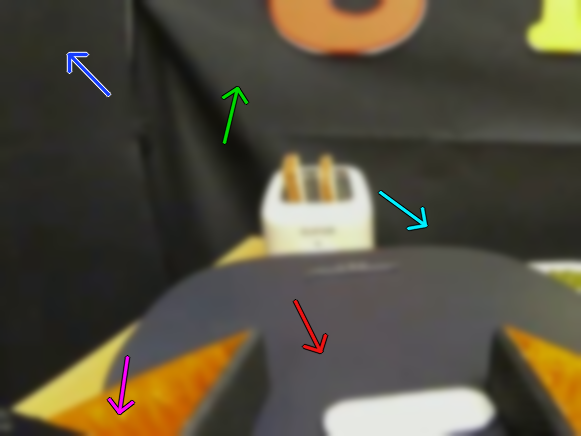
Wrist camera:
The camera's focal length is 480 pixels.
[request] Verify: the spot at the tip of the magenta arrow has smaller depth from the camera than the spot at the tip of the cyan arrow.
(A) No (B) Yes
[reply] (B) Yes
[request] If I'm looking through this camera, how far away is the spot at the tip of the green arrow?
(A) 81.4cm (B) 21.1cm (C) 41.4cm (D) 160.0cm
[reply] (A) 81.4cm
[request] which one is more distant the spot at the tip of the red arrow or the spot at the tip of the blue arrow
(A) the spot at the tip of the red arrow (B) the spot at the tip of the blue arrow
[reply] (B) the spot at the tip of the blue arrow
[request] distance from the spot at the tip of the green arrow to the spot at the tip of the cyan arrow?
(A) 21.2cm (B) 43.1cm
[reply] (B) 43.1cm
